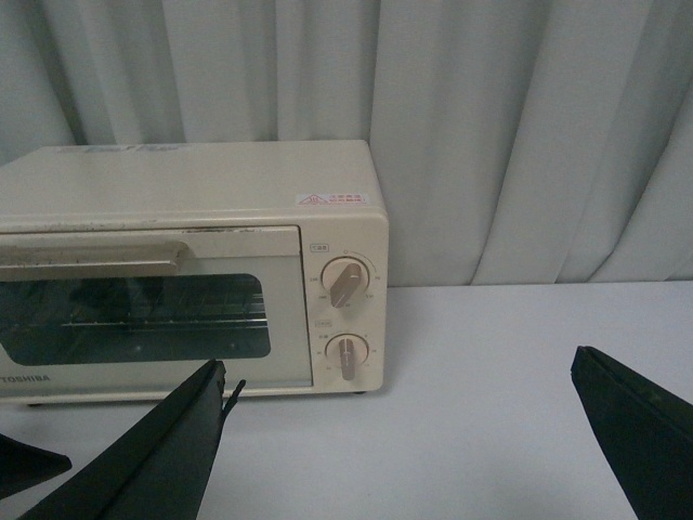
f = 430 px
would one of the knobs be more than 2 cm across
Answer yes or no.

Yes

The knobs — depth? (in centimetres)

Approx. 32.3 cm

